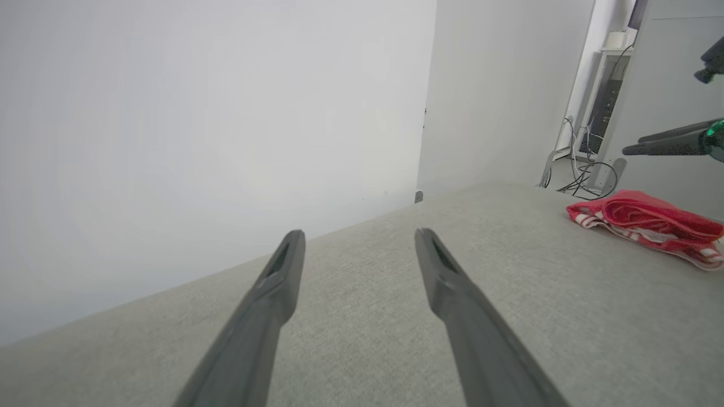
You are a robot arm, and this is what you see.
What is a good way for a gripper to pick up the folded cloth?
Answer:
Pinch a folded edge and lift.
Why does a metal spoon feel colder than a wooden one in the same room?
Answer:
Metal conducts heat away from your hand faster than wood does.
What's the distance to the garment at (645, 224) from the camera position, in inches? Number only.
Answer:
12.9
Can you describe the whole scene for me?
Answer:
Two dark gripper fingers reach out over a plain grey surface with pale panels behind it. A folded red and white cloth lies on the right, with part of another dark gripper above it. Cables and some furniture can be seen in the background at the upper right.
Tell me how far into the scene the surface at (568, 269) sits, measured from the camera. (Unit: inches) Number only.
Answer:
10.1
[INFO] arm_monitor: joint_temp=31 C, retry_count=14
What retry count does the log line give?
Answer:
The log line gives a retry count of 14.
